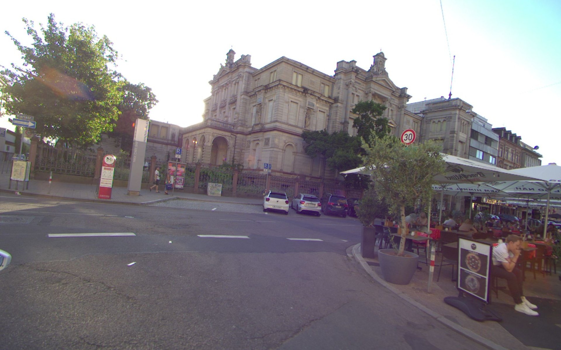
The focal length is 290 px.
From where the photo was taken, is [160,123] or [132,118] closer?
[132,118]

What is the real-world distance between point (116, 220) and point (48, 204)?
4301mm

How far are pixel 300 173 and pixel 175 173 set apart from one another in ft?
59.5

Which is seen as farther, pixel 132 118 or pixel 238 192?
pixel 132 118

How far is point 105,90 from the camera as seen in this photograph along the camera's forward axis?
20.1 metres

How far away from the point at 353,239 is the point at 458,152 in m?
46.3

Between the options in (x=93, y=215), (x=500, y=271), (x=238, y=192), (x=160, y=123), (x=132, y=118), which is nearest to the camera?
(x=500, y=271)

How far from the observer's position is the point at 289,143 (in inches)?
1406

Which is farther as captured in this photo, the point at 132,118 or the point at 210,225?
the point at 132,118

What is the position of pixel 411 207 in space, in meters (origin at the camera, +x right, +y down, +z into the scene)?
(2.77, 0.51, 6.18)

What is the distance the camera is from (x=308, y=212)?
67.6 ft

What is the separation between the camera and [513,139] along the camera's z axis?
2431 inches

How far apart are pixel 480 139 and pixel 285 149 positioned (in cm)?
3970

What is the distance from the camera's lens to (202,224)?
10.0 m

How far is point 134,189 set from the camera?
16550 mm

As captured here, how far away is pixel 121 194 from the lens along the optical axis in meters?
17.5

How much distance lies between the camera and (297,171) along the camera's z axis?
36706 millimetres

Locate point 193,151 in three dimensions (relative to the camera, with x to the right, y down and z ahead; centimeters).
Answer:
(-1348, -465, 4429)

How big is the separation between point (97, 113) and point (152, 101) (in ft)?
139

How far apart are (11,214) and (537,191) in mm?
16446

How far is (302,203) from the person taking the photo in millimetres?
20747

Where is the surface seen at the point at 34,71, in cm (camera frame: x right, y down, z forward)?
(-1636, -709, 1903)

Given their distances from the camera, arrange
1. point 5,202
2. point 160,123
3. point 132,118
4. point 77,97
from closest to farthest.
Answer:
point 5,202, point 77,97, point 132,118, point 160,123
